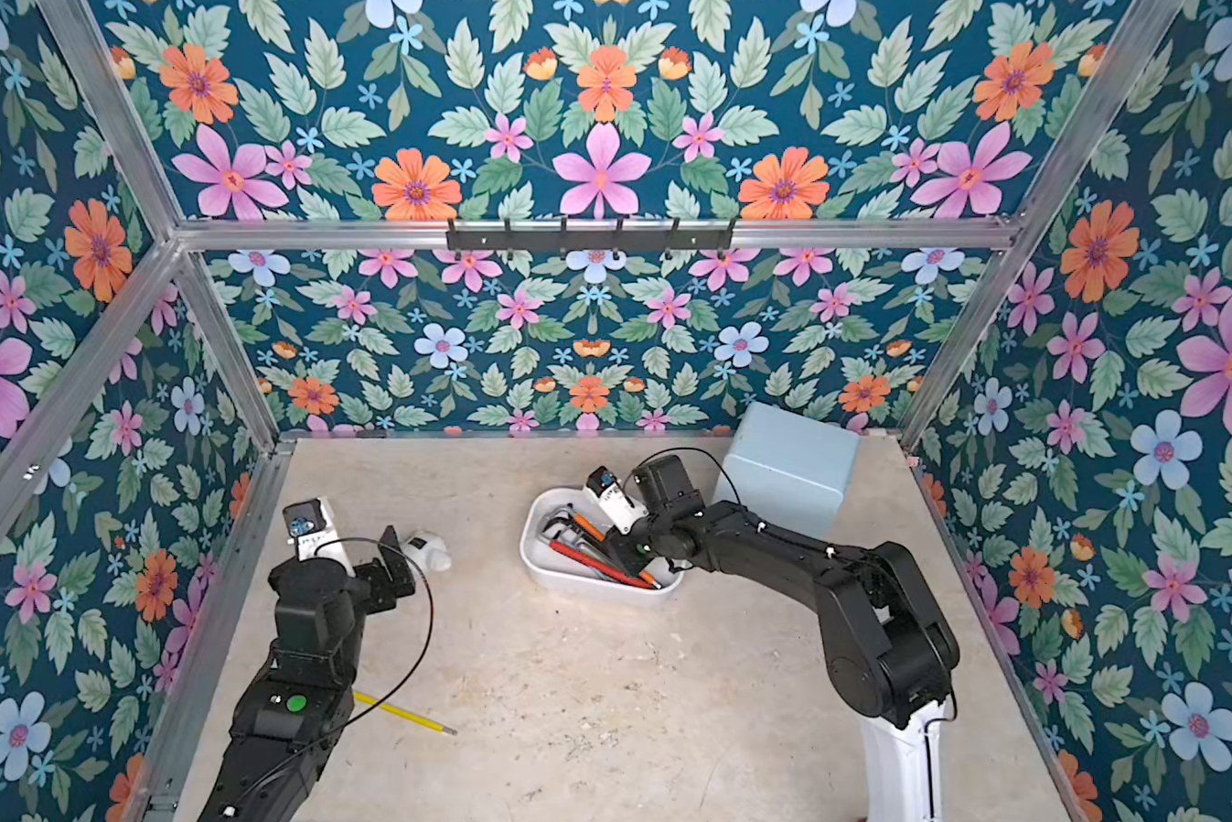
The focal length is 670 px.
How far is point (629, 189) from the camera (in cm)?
91.5
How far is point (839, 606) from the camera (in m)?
0.56
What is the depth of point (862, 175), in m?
0.90
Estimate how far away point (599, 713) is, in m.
0.90
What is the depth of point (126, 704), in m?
0.89
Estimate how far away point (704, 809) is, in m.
0.83
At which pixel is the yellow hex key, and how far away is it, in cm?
(365, 699), 91.3 cm
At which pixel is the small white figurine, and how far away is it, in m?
(427, 547), 1.028 m
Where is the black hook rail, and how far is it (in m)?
(523, 234), 0.934 m
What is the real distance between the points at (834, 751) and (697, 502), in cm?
37.9
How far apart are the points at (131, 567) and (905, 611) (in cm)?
93.0
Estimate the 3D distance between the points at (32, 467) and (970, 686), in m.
1.17
